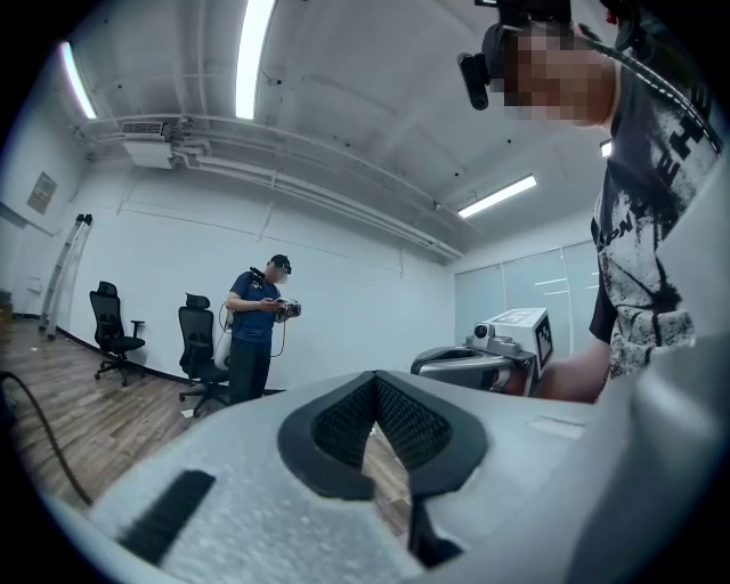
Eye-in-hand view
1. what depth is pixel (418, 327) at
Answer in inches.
127.6in
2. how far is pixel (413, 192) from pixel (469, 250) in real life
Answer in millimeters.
1722mm
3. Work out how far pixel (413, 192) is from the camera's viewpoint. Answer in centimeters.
295.4cm
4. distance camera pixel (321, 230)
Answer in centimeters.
262.4cm
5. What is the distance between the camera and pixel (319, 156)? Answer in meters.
2.272m
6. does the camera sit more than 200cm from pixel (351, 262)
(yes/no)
yes
